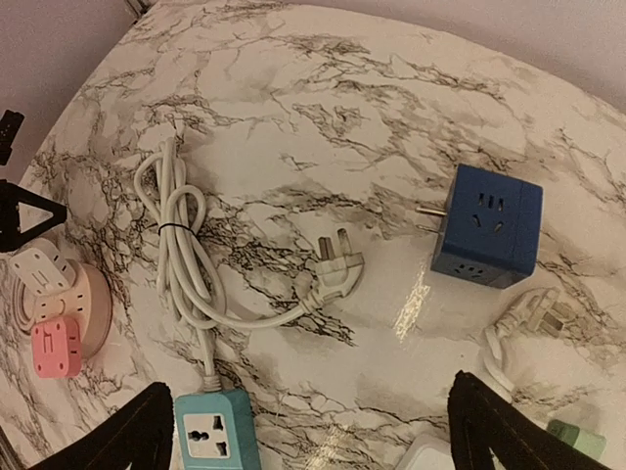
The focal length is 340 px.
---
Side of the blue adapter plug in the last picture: left.
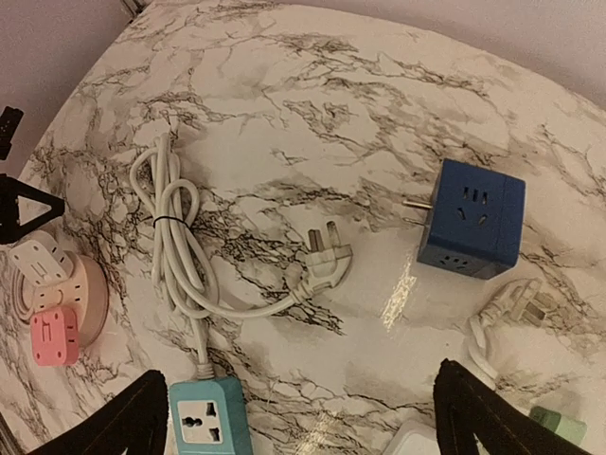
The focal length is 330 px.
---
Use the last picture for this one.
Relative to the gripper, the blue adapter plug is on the left.
